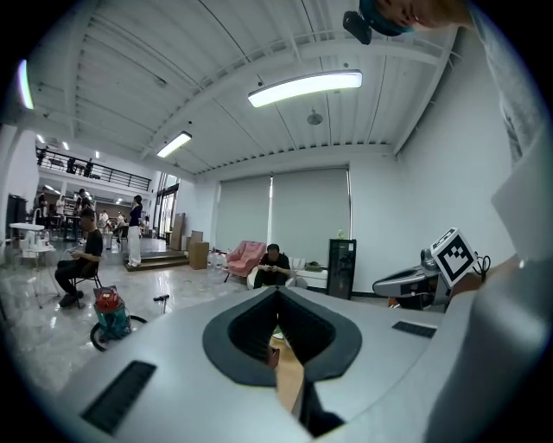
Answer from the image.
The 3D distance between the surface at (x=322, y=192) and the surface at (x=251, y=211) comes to 1.785 m.
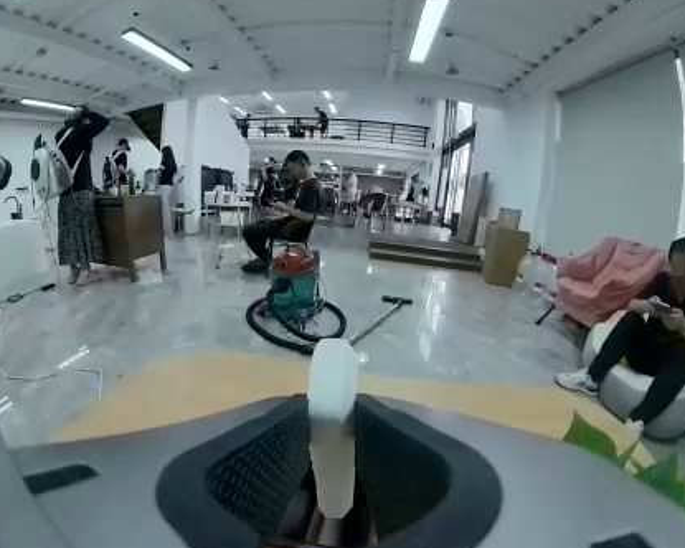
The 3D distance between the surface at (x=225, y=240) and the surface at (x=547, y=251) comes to 4.591 m.
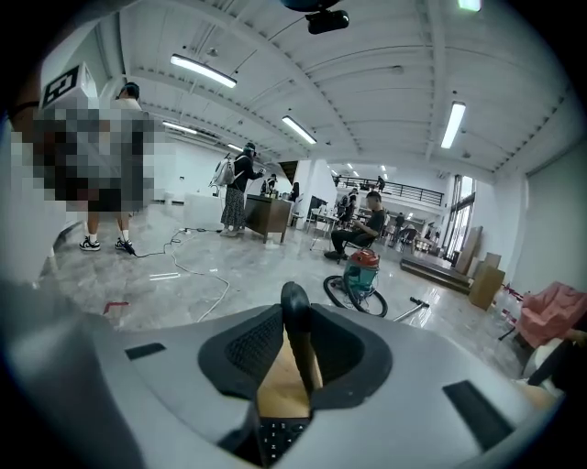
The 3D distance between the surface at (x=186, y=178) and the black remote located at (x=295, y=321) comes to 6.527 m.
